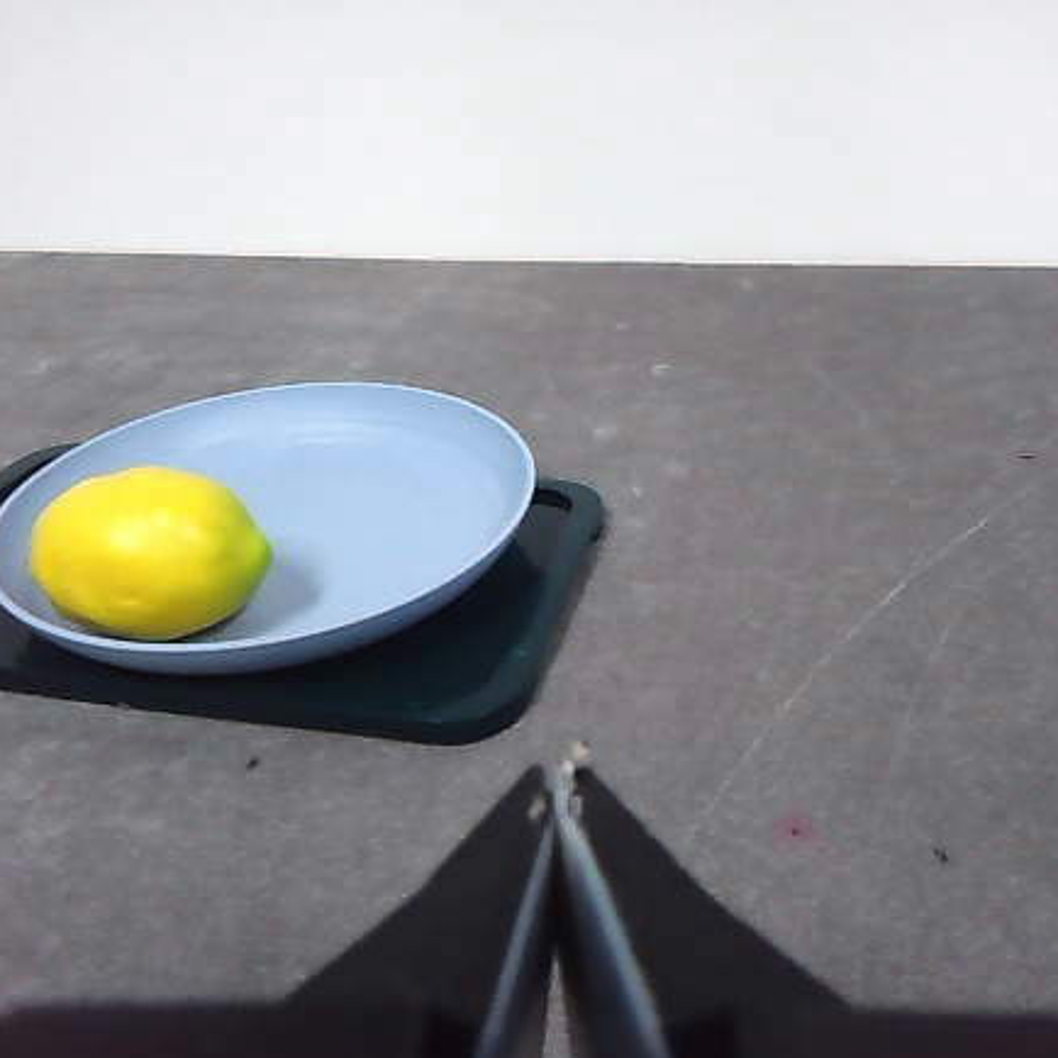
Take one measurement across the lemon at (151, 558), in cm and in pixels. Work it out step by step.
True size ≈ 5.6 cm
Edge pixels: (151, 466), (151, 639)
Size in pixels = 639 - 466 = 173 px
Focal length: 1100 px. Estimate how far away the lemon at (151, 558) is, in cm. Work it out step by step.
Depth = focal length * true size / size in pixels = 1100 * 5.6 / 173 = 35.6 cm
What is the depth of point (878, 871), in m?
0.28
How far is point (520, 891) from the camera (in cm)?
9.7
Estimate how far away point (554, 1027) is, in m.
0.25
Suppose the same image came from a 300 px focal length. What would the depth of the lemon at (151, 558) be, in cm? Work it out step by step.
Depth = focal length * true size / size in pixels = 300 * 5.6 / 173 = 9.7 cm
